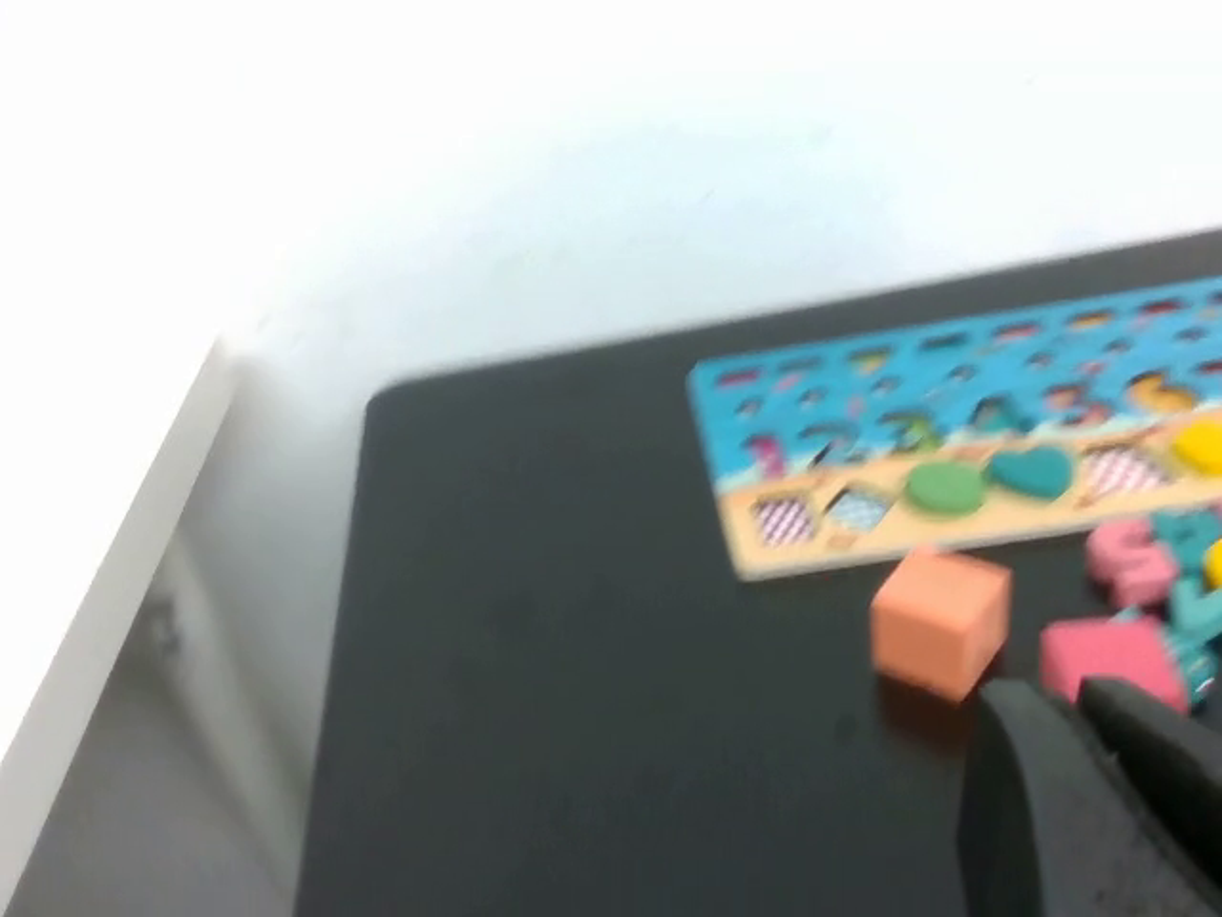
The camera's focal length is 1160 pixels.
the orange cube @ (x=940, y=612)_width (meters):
0.05
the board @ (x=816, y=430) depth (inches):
23
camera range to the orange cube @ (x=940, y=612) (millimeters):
408
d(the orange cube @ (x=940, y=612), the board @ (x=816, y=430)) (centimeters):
18
